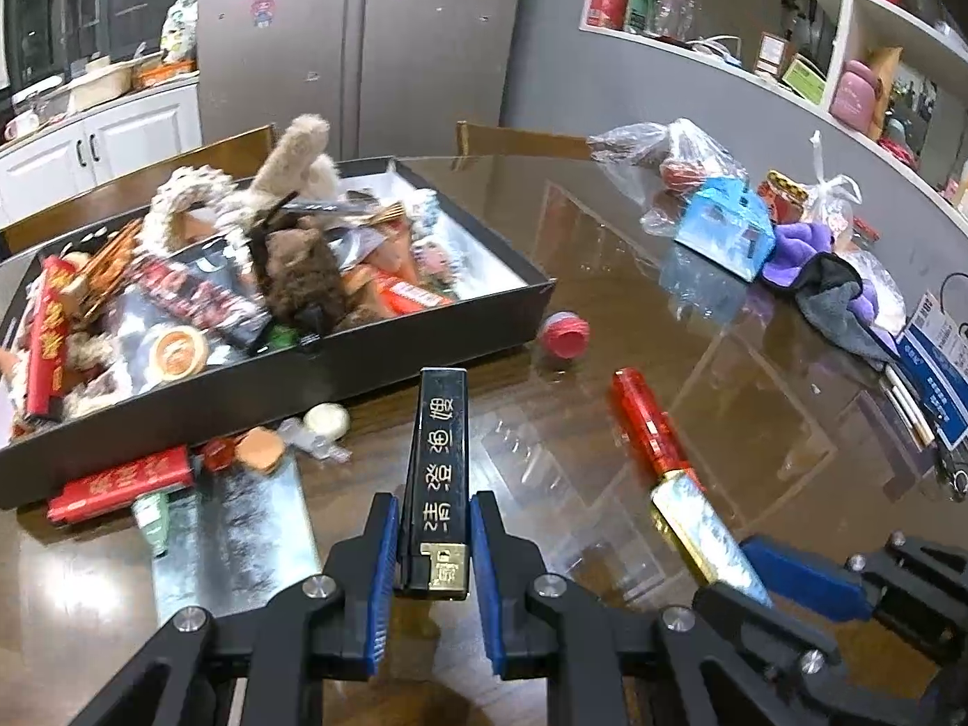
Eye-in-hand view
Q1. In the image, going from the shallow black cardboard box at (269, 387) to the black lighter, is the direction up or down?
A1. down

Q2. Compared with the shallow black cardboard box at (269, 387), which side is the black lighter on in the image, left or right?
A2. right

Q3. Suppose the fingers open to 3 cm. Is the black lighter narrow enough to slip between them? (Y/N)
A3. Y

